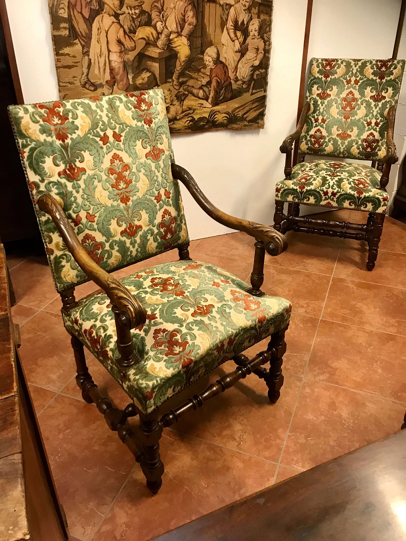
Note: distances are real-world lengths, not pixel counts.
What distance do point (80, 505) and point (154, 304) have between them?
2.13 ft

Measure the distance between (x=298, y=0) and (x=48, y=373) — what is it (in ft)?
8.21

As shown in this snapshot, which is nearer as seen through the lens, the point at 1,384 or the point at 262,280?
the point at 1,384

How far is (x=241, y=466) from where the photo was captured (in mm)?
1335

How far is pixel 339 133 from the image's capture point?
105 inches

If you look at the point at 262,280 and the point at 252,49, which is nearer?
the point at 262,280

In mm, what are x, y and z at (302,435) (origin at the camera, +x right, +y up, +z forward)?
(356, -591, 1437)

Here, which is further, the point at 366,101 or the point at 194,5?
the point at 366,101

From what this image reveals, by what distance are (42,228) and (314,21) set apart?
2.30 m

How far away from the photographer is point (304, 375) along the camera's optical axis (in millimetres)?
1698

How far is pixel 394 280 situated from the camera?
7.79 feet

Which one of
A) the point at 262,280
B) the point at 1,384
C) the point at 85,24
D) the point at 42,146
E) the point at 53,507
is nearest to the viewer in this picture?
the point at 1,384

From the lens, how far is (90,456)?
4.48ft

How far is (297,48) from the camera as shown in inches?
101

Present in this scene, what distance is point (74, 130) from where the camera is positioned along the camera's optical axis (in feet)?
3.94

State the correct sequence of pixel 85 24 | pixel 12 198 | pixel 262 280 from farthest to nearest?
1. pixel 12 198
2. pixel 85 24
3. pixel 262 280

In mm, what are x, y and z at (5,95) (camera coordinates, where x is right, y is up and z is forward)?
(-1012, 896, 2062)

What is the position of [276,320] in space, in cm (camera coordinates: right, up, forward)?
(24, -16, 130)

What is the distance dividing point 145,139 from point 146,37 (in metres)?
1.06

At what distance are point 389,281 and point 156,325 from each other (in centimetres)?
172

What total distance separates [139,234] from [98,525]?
2.94ft

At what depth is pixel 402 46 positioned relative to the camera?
2875 mm

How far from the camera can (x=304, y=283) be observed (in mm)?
2340
